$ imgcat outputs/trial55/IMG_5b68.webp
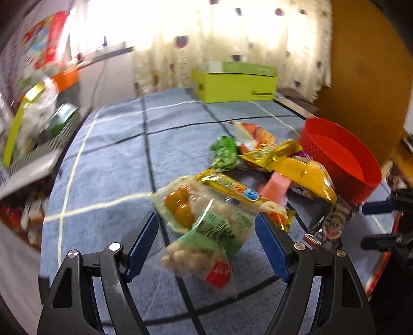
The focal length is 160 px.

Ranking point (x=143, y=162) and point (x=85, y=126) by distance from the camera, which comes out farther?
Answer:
Point (x=85, y=126).
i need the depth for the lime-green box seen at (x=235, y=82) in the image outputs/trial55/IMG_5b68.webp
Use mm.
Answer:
414 mm.
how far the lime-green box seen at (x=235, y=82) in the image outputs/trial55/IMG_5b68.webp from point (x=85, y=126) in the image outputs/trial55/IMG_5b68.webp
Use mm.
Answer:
466 mm.
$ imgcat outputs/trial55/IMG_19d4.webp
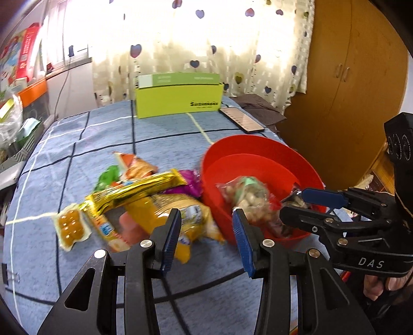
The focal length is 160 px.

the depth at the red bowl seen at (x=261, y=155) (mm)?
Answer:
327 mm.
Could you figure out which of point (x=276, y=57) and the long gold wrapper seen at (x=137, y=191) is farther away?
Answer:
Point (x=276, y=57).
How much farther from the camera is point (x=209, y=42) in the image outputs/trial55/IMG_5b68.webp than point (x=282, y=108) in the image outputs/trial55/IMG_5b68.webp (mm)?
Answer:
126 mm.
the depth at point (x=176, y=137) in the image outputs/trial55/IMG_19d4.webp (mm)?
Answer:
359 mm.
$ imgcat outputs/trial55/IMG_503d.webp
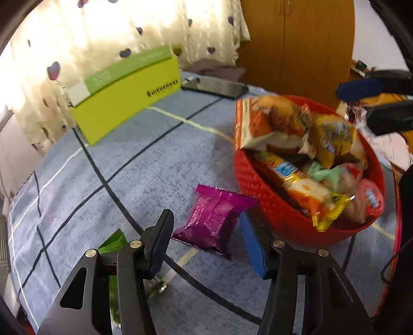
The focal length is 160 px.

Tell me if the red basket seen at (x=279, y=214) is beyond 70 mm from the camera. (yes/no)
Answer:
Yes.
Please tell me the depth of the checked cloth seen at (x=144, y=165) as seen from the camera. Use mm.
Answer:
211 mm.
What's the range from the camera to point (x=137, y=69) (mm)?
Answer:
250 mm.
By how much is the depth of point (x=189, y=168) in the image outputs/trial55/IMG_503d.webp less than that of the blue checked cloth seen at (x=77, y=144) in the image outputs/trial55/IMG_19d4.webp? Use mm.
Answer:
101 mm.
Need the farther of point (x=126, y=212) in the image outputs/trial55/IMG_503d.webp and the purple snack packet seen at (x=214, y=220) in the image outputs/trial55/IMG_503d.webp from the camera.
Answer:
Point (x=126, y=212) in the image outputs/trial55/IMG_503d.webp.
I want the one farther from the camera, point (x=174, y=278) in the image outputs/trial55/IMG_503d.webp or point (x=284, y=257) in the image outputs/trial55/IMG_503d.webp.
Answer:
Point (x=174, y=278) in the image outputs/trial55/IMG_503d.webp.
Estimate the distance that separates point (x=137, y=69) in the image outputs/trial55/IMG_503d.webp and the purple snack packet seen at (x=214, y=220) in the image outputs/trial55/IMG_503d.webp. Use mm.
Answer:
315 mm.
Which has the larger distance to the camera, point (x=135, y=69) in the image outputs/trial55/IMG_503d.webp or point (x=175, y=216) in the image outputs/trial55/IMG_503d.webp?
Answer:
Point (x=135, y=69) in the image outputs/trial55/IMG_503d.webp.
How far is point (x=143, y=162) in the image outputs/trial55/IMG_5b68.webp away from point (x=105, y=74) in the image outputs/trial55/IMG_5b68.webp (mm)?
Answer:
637 mm.
